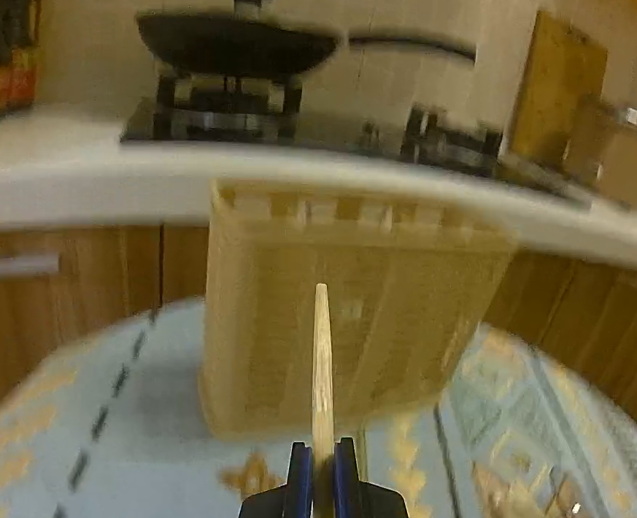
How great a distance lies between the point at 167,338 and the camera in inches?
13.30

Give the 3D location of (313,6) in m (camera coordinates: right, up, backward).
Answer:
(-0.013, 0.568, -0.889)

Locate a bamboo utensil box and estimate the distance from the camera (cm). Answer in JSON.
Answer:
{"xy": [399, 315], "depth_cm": 25.7}

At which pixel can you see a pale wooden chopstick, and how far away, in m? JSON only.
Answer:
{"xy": [322, 359], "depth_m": 0.145}

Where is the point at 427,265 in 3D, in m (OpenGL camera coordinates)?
(0.060, -0.003, -0.245)

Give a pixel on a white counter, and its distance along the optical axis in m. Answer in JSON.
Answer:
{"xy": [34, 169], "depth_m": 0.343}

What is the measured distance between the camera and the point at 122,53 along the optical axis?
809mm

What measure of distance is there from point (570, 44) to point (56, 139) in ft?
4.24

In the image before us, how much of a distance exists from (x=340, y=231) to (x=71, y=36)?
88.6 centimetres

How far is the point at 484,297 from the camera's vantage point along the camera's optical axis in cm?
28.7

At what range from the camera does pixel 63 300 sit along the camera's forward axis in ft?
1.34

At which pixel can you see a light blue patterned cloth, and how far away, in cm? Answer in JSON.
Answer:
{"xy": [93, 447], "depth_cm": 23.0}

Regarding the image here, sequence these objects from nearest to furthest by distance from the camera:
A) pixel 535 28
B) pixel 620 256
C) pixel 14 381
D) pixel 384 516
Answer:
pixel 384 516 → pixel 14 381 → pixel 620 256 → pixel 535 28

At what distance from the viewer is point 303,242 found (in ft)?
0.69

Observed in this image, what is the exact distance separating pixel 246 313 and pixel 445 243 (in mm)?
114

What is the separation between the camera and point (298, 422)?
0.27 m

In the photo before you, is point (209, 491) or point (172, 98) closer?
point (209, 491)

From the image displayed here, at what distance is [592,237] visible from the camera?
1.943 ft

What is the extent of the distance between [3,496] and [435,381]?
30.2cm

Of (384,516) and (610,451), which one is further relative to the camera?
(610,451)

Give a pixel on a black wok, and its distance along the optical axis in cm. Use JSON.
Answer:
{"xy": [238, 45], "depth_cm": 54.4}

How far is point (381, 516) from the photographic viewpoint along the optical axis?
0.08 m
